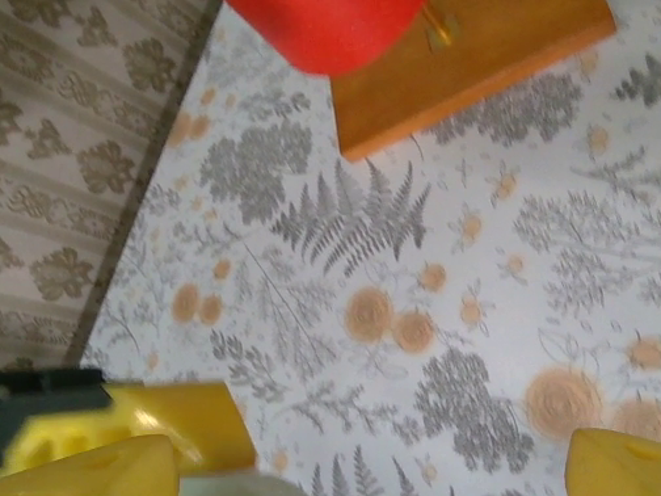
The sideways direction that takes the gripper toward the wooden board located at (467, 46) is right.
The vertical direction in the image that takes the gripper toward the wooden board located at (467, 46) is up.
